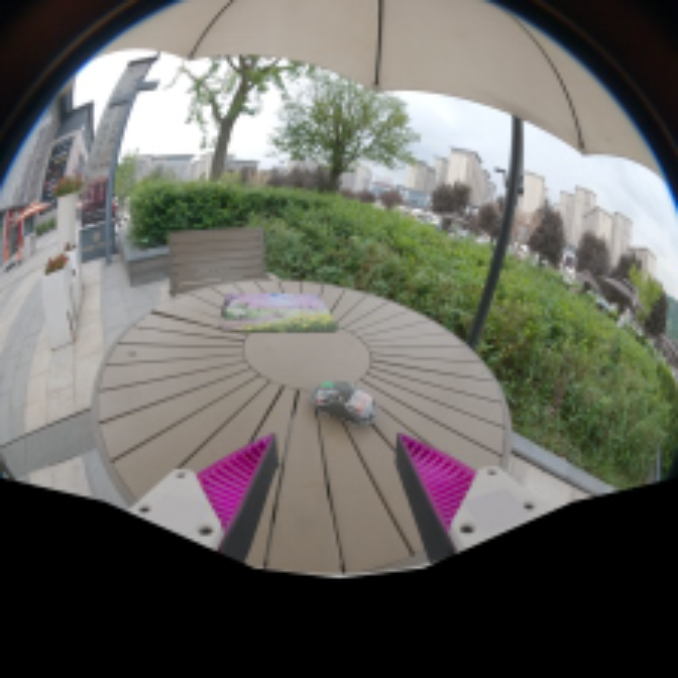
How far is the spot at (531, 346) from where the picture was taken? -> 148.6 centimeters
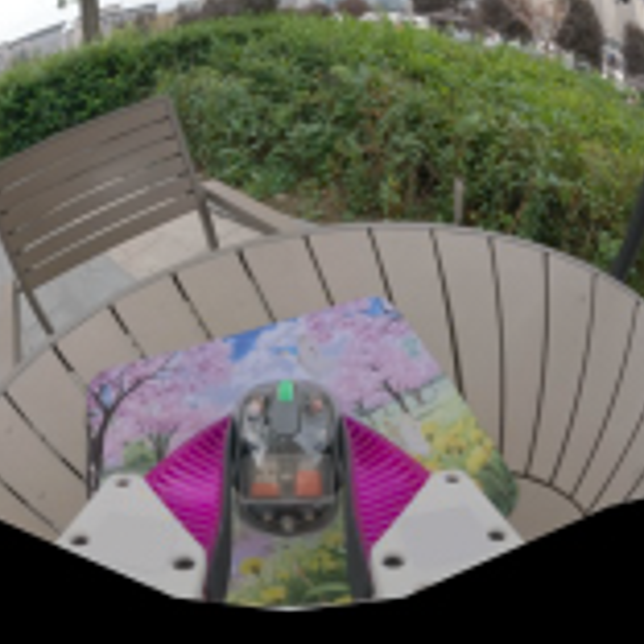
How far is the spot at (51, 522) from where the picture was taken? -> 17.0 centimeters
